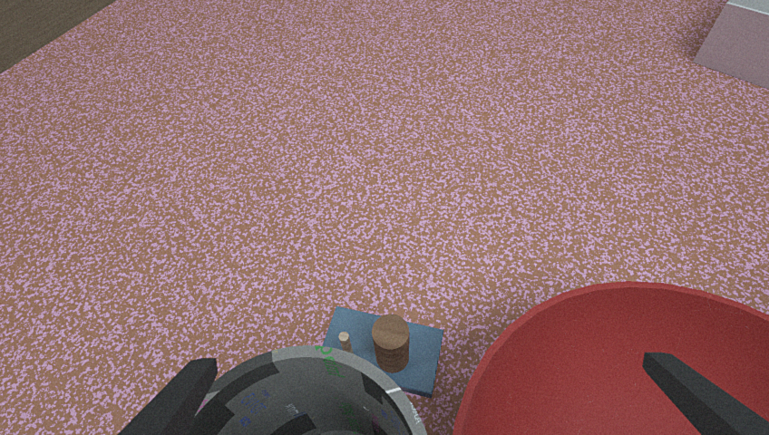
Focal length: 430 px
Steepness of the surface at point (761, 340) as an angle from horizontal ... 83°
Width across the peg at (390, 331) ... 18 mm
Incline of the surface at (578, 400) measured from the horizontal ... 38°
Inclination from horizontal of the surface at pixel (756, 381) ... 61°
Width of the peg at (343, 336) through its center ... 5 mm
